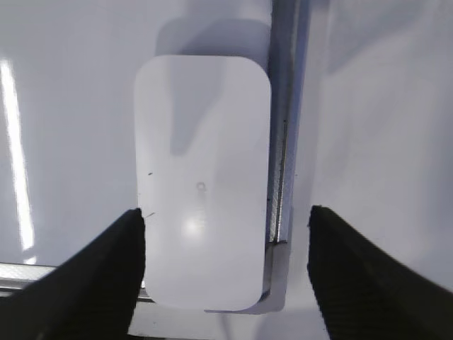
hand lateral shift for the grey frame rail at pixel (282,142): Right 0.03m.
the eraser at pixel (204,181) lateral offset: Left 0.01m.
